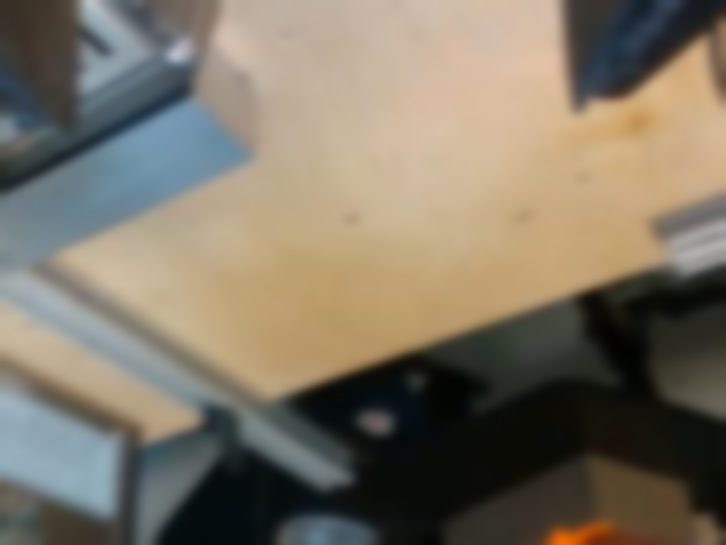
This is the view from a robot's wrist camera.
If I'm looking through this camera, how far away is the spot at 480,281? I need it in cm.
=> 64.7
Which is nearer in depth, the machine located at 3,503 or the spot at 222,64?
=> machine located at 3,503
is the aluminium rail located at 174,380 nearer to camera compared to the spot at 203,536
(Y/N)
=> Y
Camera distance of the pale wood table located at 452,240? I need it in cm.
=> 60.7
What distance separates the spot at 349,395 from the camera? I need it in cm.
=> 179.7
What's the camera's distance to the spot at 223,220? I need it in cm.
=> 57.2
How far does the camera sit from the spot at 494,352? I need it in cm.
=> 197.6
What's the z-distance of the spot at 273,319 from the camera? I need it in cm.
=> 66.3
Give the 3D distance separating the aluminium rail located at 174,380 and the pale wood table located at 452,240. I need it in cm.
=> 22.4
